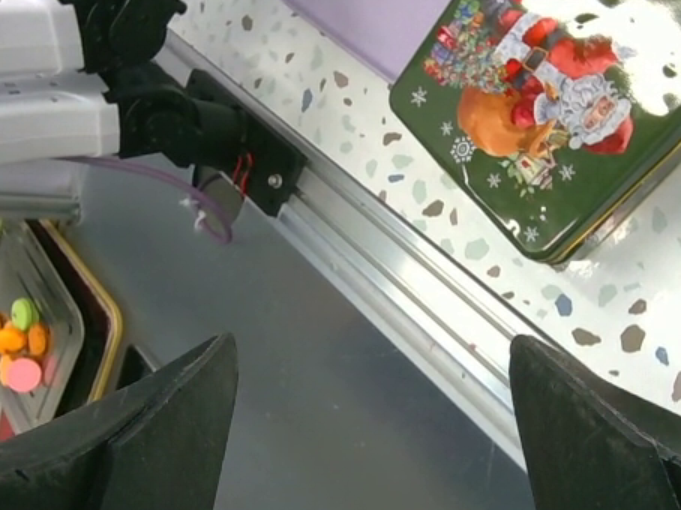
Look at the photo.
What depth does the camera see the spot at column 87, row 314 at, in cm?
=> 77.2 centimetres.
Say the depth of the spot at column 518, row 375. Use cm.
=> 14.1 centimetres.
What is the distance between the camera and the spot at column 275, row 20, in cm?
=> 58.7 centimetres.
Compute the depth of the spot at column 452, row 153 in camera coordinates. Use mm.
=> 380 millimetres.
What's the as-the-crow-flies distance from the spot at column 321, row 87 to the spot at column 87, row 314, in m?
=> 0.444 metres.
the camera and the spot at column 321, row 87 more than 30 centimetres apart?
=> Yep.
